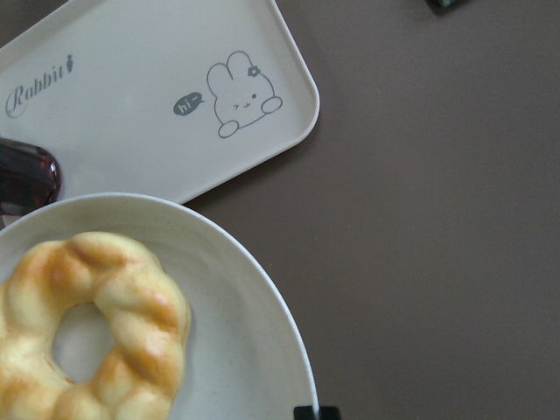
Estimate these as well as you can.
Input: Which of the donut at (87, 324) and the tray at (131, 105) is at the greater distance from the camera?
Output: the tray
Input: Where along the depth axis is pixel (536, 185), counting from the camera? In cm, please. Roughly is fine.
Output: 29 centimeters
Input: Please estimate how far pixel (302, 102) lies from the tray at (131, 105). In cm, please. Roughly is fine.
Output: 16 centimeters
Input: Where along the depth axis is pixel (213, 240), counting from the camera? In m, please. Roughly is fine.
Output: 0.19 meters
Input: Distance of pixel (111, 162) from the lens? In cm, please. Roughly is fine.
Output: 37 centimeters
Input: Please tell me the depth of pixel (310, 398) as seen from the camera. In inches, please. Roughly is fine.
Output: 7 inches
